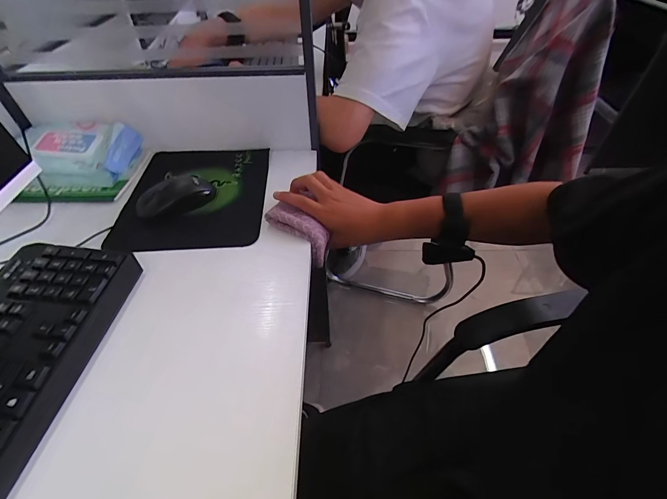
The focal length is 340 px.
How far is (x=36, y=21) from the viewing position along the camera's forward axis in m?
0.692

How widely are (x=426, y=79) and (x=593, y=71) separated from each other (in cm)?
29.9

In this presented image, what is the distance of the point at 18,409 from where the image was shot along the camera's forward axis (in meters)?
0.295

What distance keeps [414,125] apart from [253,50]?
48.4 centimetres

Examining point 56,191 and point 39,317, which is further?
point 56,191

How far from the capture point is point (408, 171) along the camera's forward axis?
1.022 m

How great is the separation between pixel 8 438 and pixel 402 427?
38.9 cm

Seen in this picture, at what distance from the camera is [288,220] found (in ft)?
1.518

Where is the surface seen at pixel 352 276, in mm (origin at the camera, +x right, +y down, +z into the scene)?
(74, 106, 1311)

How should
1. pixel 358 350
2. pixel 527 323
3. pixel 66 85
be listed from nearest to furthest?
1. pixel 527 323
2. pixel 66 85
3. pixel 358 350

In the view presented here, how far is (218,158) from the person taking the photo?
592 mm

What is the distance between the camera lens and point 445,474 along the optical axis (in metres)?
0.360

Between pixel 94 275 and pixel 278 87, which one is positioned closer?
pixel 94 275

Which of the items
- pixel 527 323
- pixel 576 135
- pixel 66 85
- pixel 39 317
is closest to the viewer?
pixel 39 317

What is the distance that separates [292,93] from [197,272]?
335 mm

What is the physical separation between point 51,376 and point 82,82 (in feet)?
1.468

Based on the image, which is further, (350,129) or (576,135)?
(576,135)

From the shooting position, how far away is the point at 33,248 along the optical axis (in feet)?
1.374

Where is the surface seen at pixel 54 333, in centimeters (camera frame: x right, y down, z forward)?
(-28.2, 8.5, 34.3)

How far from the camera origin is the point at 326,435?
1.423 feet

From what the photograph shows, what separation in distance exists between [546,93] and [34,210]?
91.3 centimetres

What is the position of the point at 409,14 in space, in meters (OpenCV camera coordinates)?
(0.131, -0.406, 0.586)

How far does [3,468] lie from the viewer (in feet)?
0.889
